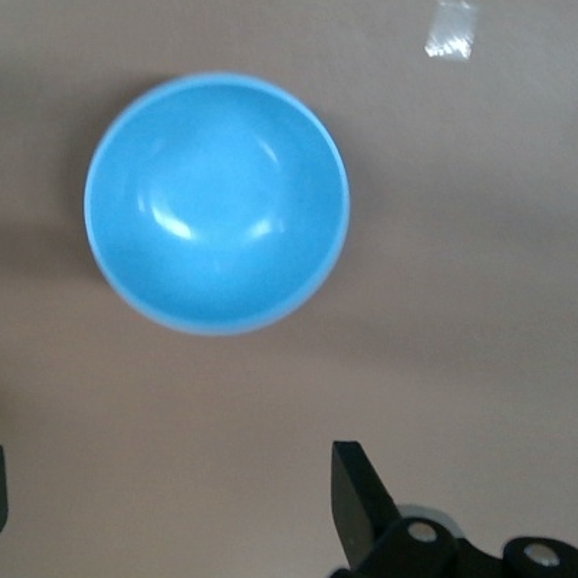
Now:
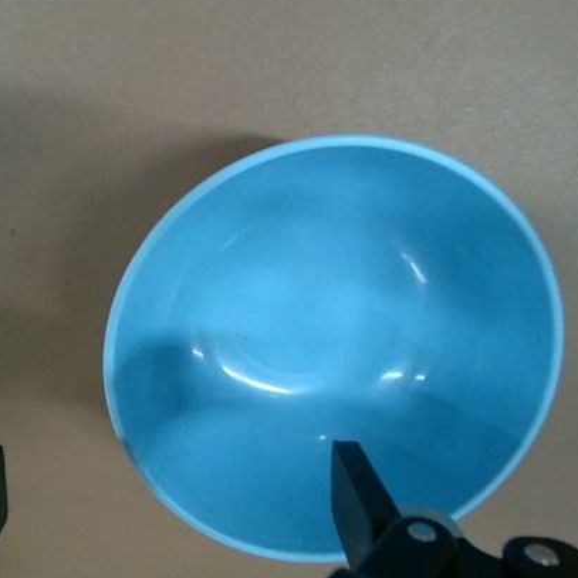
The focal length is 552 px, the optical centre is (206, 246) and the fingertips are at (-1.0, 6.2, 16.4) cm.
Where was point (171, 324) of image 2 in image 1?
[126, 194]
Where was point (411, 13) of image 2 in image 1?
out of view
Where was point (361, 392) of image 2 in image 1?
[245, 234]
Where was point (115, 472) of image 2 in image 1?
[98, 311]
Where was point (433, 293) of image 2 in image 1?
[285, 174]
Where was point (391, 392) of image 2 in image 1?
[264, 233]
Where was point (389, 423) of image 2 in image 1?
[262, 252]
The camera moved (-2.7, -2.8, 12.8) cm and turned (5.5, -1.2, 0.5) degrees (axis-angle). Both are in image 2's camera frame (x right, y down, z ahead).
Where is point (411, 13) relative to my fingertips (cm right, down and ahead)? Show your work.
In image 1: out of view, so can't triangulate
Depth by eye ≈ 18.8 cm
Right of the camera = (x - centre x) * depth / focal length = (411 - 206) * 18.8 / 552 = 7.0 cm
Down from the camera = (y - centre y) * depth / focal length = (13 - 246) * 18.8 / 552 = -7.9 cm
Offset = (right, down, depth) - fingertips = (7.0, -7.9, 18.8) - (-1.0, 6.2, 16.4) = (8.0, -14.1, 2.4) cm
Between the fingers? no
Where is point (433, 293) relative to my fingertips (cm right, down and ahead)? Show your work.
In image 1: (285, 174)
Lens distortion: small
Corrected for the turn = (285, 174) rotated by (-5.5, 1.2, -0.5) degrees = (296, 227)
Shift in x = 296 - 433 = -137 px
Pixels from centre = 296 - 206 = 90 px
Depth = (focal length * move right - pixels from centre * move ahead) / shift = (552 * (-2.7) - 90 * 12.8) / (-137) = (-1490.4 - 1152) / (-137) = -2642.4 / (-137) = 19.3 cm
Right of the camera = (x - centre x) * depth / focal length = (433 - 206) * 19.3 / 552 = 7.9 cm
Down from the camera = (y - centre y) * depth / focal length = (293 - 246) * 19.3 / 552 = 1.6 cm
Offset = (right, down, depth) - fingertips = (7.9, 1.6, 19.3) - (-1.0, 6.2, 16.4) = (8.9, -4.6, 2.9) cm
Between the fingers? no
